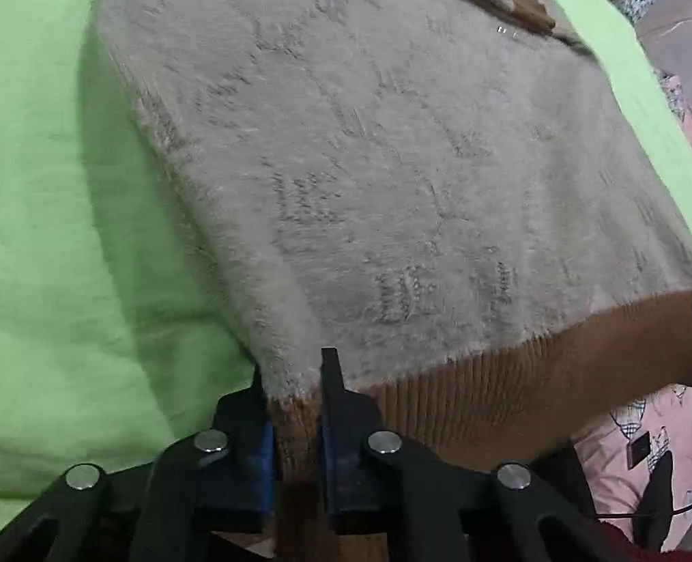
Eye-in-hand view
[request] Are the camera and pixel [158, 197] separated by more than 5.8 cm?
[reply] yes
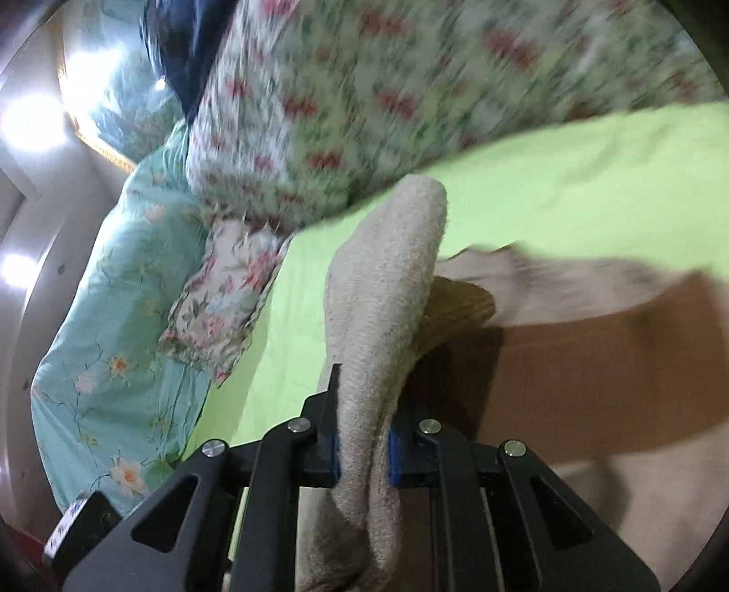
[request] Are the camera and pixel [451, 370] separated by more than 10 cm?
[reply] yes
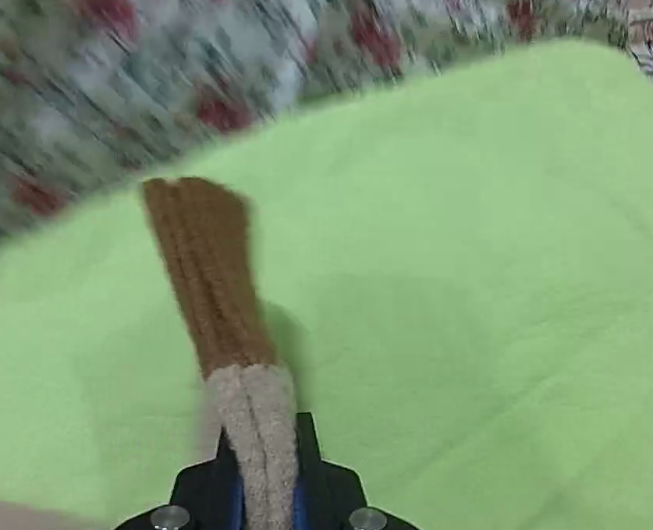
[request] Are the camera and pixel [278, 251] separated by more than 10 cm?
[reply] yes
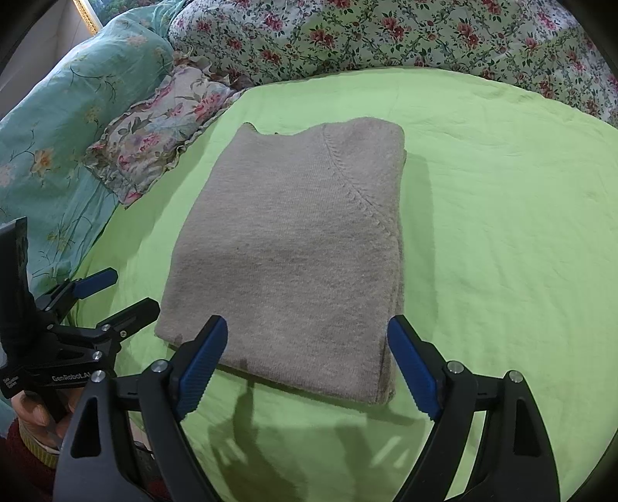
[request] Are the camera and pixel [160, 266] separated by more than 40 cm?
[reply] no
